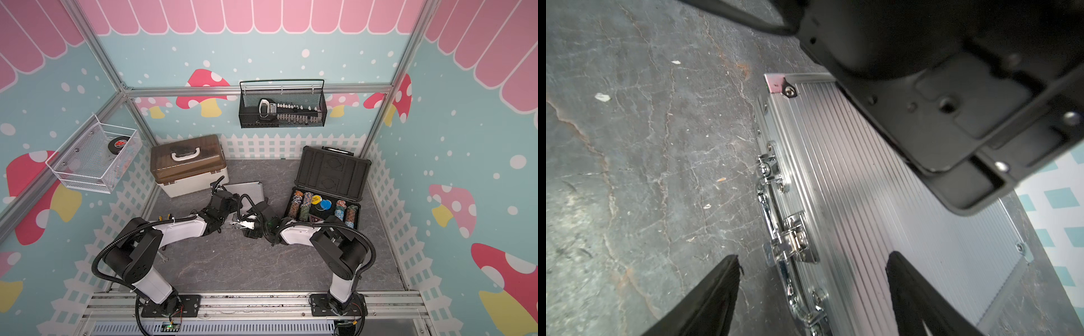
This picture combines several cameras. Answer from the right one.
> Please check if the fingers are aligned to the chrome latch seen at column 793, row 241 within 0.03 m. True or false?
true
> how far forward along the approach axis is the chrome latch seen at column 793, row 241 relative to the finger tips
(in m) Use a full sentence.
Projected onto the approach axis, the distance from the fingertips to the chrome latch seen at column 793, row 241 comes to 0.021 m.
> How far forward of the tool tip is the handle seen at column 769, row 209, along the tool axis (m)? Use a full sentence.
In the gripper's forward direction, the gap from the tips to the handle seen at column 769, row 209 measures 0.057 m.
